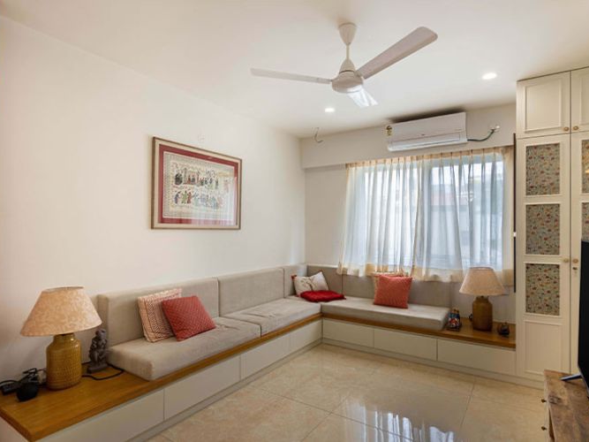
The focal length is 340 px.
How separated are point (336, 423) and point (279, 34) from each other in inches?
114

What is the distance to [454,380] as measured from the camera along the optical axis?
3.24 metres

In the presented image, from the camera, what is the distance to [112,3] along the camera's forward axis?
7.03 feet

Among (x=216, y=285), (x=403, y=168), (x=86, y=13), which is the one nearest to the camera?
(x=86, y=13)

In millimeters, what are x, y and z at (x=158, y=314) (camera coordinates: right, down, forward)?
(-1150, 790, 2906)

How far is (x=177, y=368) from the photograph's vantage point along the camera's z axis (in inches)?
101

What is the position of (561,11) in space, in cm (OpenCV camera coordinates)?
(170, -133, 210)

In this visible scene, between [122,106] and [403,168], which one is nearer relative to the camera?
[122,106]

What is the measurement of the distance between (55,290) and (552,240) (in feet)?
13.1

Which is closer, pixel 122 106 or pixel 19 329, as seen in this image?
pixel 19 329

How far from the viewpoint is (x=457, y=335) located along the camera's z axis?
11.3 ft

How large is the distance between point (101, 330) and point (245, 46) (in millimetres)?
2429

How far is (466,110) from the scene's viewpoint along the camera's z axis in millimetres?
3943

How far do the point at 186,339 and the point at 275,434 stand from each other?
1011mm

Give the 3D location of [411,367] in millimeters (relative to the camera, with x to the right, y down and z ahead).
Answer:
(1247, 1557, 3572)

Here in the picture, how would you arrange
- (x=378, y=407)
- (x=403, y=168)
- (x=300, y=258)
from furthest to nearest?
(x=300, y=258), (x=403, y=168), (x=378, y=407)

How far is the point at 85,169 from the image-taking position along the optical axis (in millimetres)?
2744

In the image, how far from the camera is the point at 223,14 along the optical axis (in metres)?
2.22

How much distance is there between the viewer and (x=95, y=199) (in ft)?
9.24

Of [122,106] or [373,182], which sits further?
[373,182]

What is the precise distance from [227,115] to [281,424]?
10.6 feet

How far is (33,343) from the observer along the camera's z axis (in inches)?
95.2

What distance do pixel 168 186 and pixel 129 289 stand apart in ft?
3.36
